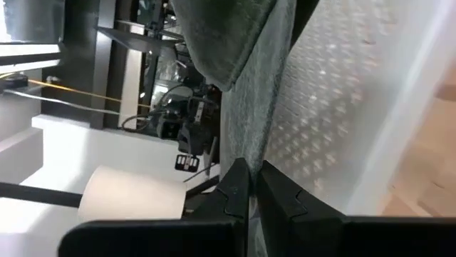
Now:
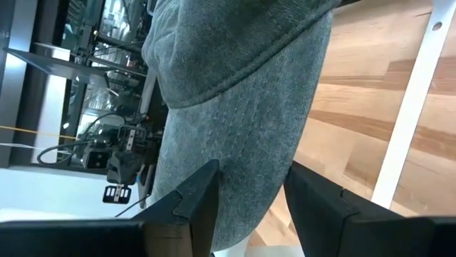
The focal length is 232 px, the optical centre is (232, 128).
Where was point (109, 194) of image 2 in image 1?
[180, 162]
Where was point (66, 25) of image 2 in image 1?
[140, 1]
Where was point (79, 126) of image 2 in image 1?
[152, 95]
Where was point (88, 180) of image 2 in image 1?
[161, 145]
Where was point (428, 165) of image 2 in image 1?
out of view
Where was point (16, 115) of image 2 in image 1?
[106, 85]
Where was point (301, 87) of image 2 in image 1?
moved
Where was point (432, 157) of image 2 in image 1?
out of view
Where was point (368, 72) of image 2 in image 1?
out of view
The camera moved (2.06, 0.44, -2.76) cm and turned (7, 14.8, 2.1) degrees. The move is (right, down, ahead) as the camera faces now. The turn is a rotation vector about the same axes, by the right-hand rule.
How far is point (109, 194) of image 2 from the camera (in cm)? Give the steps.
Same point in image 1: (180, 162)
Lens distortion: small
With the camera's turn undone = (180, 162) rotated by (-7, -14.8, -2.1) degrees = (111, 200)
Parallax in y = 200 - 194 = 6 px, too small to triangulate
Depth by eye ~ 52.4 cm
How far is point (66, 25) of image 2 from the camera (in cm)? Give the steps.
Same point in image 1: (140, 1)
Lens distortion: small
With the camera's turn undone = (140, 1) rotated by (-7, -14.8, -2.1) degrees = (65, 25)
Parallax in x = 65 - 66 = -1 px, too small to triangulate
Depth by eye ~ 297.6 cm
